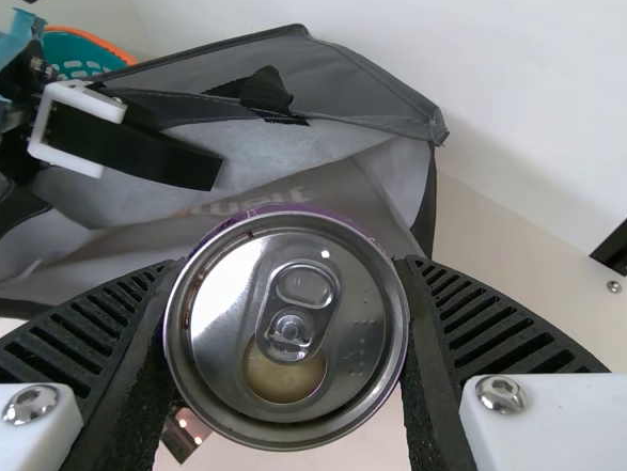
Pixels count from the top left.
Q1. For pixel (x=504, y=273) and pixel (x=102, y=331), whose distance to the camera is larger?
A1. pixel (x=504, y=273)

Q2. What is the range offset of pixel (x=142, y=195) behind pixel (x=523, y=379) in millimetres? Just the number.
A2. 201

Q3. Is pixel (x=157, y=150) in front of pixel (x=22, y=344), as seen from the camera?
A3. no

